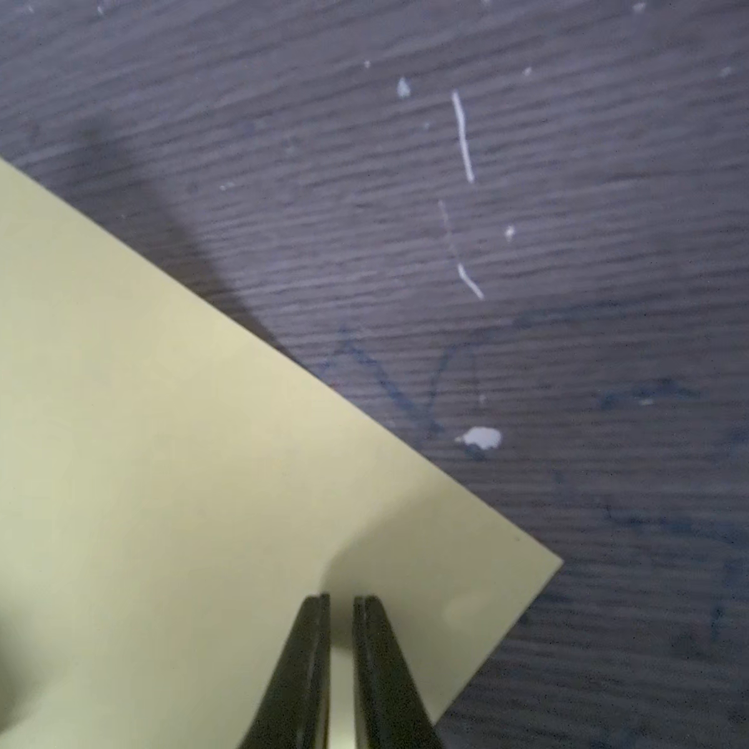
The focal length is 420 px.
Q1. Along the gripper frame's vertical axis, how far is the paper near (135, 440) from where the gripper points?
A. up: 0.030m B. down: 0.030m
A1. A

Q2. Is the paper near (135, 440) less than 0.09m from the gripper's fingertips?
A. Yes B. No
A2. A

